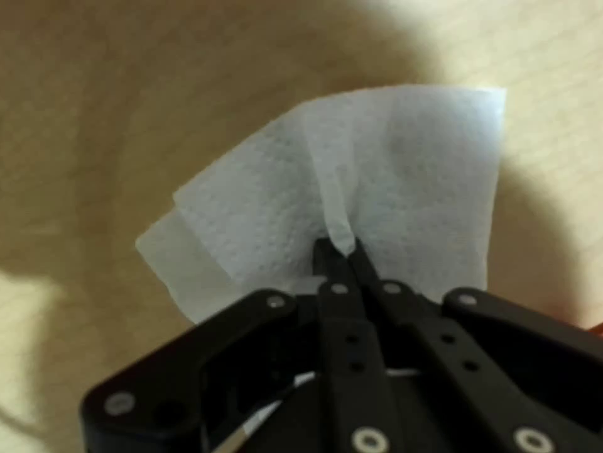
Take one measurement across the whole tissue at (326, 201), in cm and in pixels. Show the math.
Real size ≈ 11.8 cm
Edges: (162, 216), (496, 186)
Apparent size = √((496 - 162)² + (216 - 186)²) = 335 px
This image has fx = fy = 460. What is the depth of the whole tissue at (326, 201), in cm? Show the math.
Distance from the camera = focal length · real size / apparent size = 460 · 11.8 / 335 = 16.2 cm
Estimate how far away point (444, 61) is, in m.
0.150
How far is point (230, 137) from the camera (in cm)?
15.9
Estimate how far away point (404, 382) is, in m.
0.094
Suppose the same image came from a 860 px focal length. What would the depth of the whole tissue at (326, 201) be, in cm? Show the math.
Distance from the camera = focal length · real size / apparent size = 860 · 11.8 / 335 = 30.3 cm
